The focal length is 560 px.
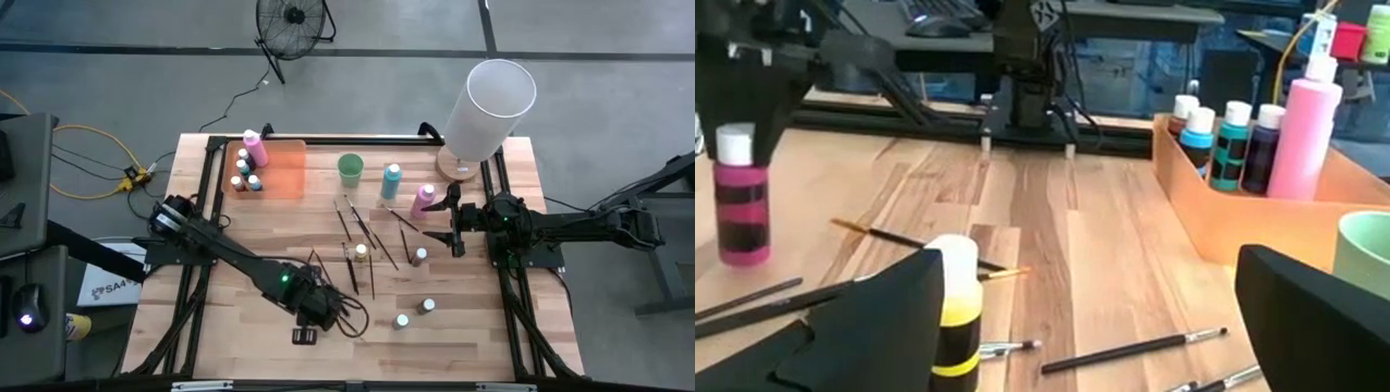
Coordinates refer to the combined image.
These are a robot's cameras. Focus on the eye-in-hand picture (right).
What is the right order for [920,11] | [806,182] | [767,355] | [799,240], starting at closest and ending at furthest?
[767,355] → [799,240] → [806,182] → [920,11]

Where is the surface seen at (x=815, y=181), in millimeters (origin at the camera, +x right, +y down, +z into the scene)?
(-234, -16, 579)

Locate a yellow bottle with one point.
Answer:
[952,335]

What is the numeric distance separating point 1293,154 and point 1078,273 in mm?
296

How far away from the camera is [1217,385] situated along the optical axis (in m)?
0.349

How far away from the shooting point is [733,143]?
1.226 ft

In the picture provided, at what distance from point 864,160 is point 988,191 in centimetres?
16.1

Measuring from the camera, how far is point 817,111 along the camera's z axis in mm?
743

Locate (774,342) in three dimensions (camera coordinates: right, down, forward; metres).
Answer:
(-0.032, 0.017, 0.068)

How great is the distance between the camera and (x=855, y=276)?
429mm

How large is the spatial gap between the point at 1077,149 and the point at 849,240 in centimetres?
34.1

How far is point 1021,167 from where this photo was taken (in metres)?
0.666

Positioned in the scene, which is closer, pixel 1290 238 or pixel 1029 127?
pixel 1290 238

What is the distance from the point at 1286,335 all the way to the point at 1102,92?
11.594ft

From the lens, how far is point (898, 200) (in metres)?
0.557

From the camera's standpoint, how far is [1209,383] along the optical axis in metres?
0.355

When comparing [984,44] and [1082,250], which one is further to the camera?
[984,44]

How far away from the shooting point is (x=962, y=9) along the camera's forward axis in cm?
124.4
